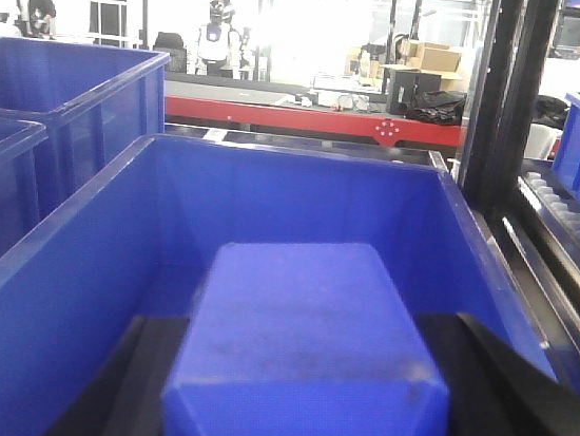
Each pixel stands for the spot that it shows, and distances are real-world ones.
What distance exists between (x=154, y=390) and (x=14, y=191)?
1.881ft

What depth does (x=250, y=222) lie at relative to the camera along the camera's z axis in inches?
25.27

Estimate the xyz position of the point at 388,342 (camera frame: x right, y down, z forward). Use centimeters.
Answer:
(1.5, 2.0, 8.2)

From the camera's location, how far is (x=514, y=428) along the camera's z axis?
0.077 m

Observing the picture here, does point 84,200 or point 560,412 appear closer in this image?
point 560,412

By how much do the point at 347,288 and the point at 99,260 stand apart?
0.426 meters

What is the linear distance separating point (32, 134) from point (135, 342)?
0.564m

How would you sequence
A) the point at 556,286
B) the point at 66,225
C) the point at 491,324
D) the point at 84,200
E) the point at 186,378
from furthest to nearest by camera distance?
the point at 556,286 > the point at 84,200 > the point at 66,225 > the point at 491,324 > the point at 186,378

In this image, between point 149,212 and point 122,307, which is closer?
point 122,307

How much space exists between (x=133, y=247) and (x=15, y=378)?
216 mm

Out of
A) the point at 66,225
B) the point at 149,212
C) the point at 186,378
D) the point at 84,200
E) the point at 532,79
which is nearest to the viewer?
the point at 186,378

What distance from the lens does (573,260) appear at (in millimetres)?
749

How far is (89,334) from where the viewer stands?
1.561 feet

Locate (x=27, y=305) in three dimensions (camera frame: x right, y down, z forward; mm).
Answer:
(-182, 61, 370)

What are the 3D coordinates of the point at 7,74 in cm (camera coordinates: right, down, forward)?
(-54.8, -28.0, 102.8)

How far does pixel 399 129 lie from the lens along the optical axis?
2.368m

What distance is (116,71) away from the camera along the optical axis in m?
1.018

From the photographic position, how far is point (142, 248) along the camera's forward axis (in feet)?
1.942

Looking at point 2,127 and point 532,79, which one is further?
point 532,79

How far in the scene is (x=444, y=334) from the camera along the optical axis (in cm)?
10.0

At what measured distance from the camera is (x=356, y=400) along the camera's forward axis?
72mm

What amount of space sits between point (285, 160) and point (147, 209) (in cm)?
16.6
